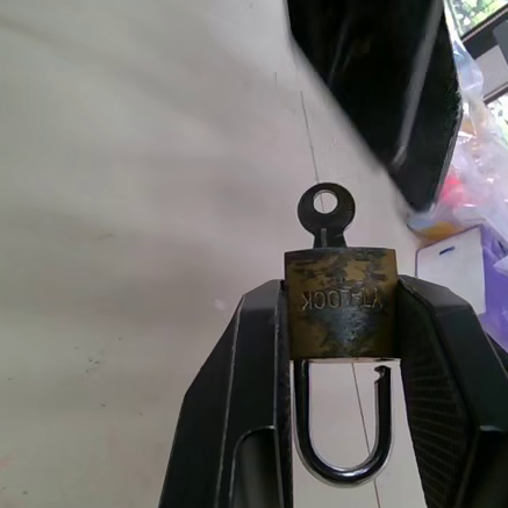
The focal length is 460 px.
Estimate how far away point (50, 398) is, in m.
0.15
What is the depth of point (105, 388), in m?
0.16
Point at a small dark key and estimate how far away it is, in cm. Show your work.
Pixel: (324, 216)
Endpoints: (298, 215), (353, 215)
Size in the image = 353 − 298 = 55 px
Real size ≈ 1.4 cm
Depth = focal length × real size ÷ size in the image = 460 × 1.4 ÷ 55 = 11.7 cm
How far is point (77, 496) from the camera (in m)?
0.14
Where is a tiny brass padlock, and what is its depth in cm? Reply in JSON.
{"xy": [338, 305], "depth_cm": 9.2}
